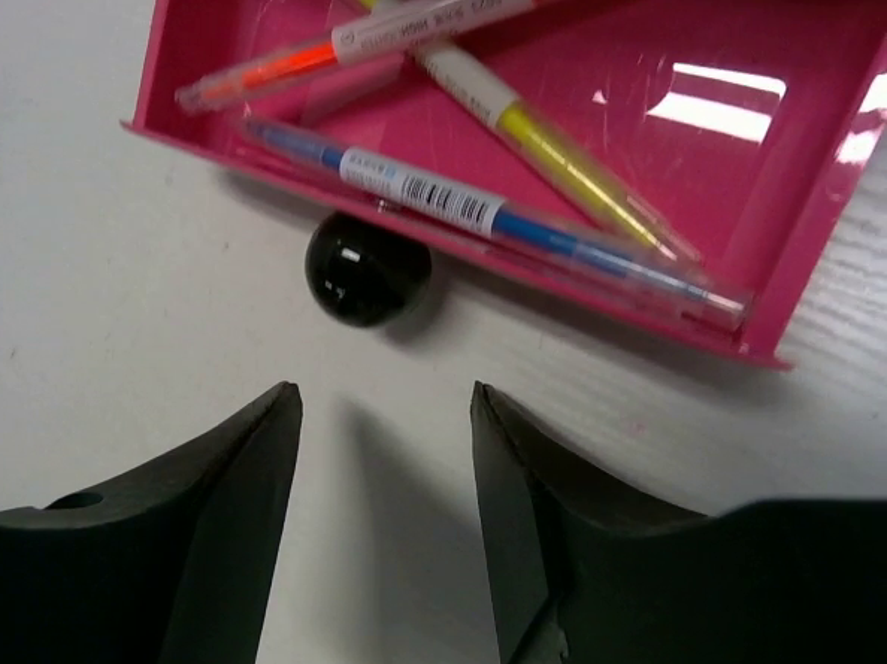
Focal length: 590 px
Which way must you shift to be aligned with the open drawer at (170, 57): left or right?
left

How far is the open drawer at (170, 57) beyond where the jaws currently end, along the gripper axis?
8.3 cm

